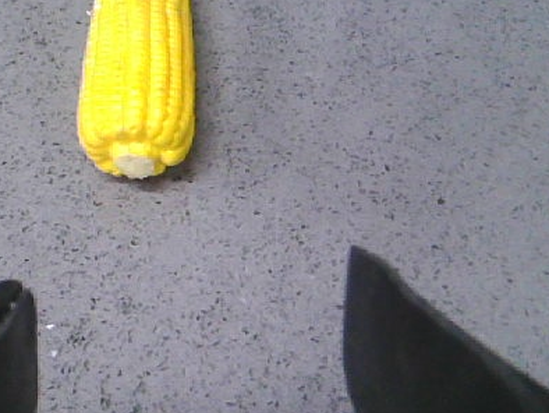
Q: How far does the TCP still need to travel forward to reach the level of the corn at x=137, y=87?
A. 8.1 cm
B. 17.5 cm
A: B.
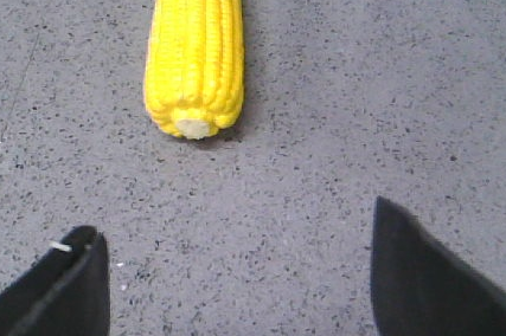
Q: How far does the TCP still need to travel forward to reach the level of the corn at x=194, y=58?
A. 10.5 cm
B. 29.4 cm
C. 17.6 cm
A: C.
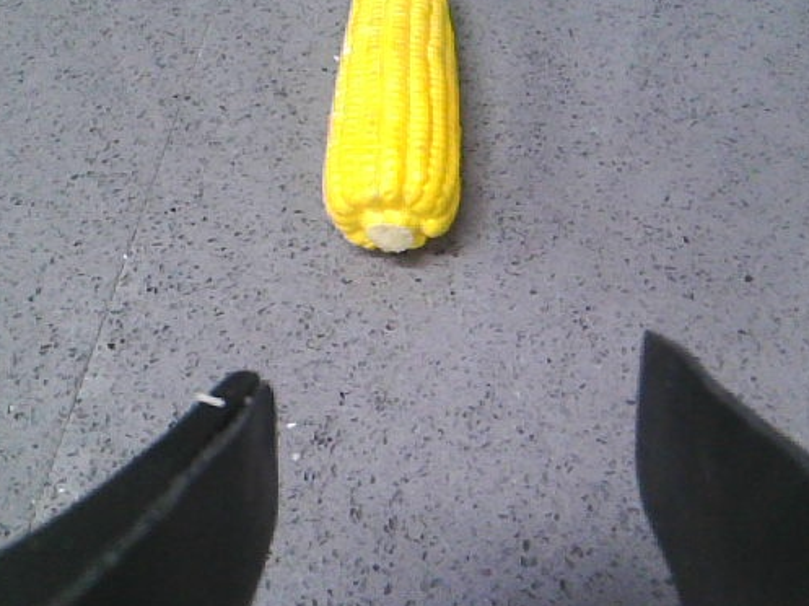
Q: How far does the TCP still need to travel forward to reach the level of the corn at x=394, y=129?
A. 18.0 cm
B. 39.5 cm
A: A.
